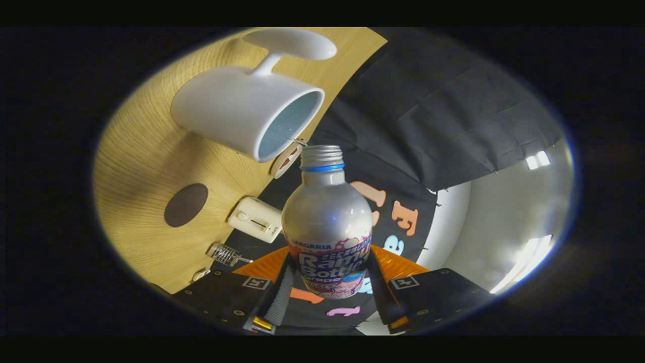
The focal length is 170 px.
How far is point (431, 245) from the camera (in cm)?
129.7
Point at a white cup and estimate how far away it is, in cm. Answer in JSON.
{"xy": [249, 107], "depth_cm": 6.8}
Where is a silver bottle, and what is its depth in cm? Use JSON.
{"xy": [325, 212], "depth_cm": 9.3}
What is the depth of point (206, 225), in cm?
32.6
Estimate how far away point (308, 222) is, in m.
0.09
